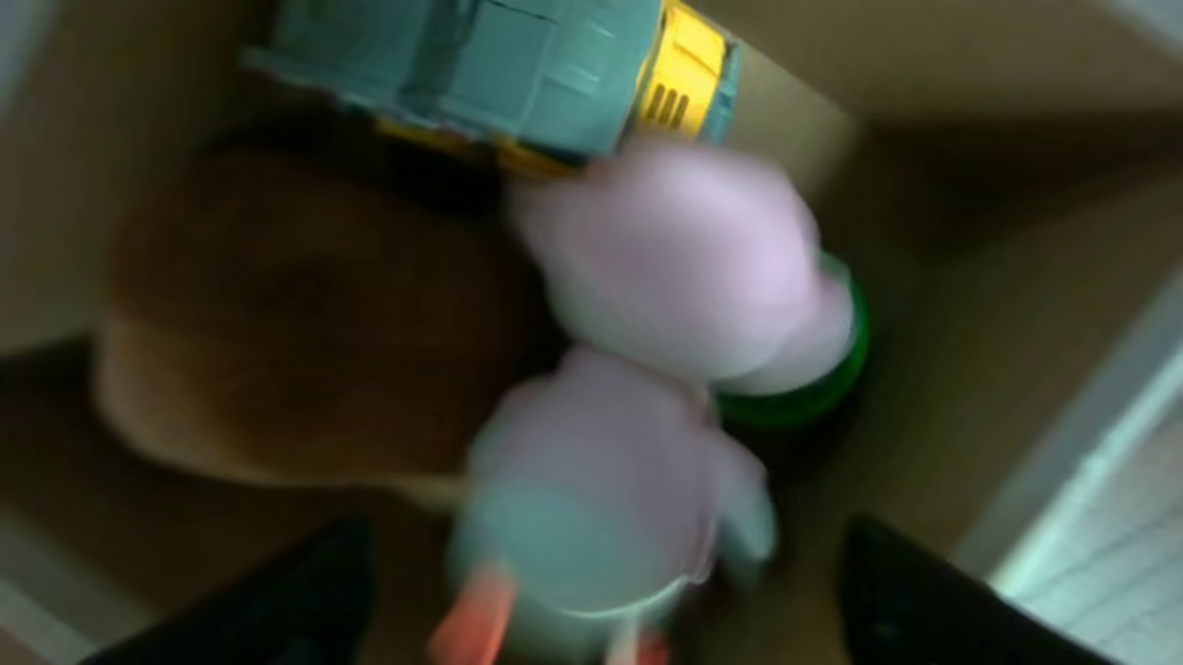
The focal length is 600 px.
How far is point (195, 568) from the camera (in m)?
0.12
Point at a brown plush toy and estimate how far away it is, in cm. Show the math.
Position in the image: (318, 322)
Edges: (263, 482), (355, 186)
Size in the image = √((355 − 263)² + (482 − 186)²) = 310 px
Real size ≈ 6.5 cm
Depth = focal length × real size ÷ size in the image = 600 × 6.5 ÷ 310 = 12.6 cm
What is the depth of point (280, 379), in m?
0.12
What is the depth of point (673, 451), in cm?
10.8
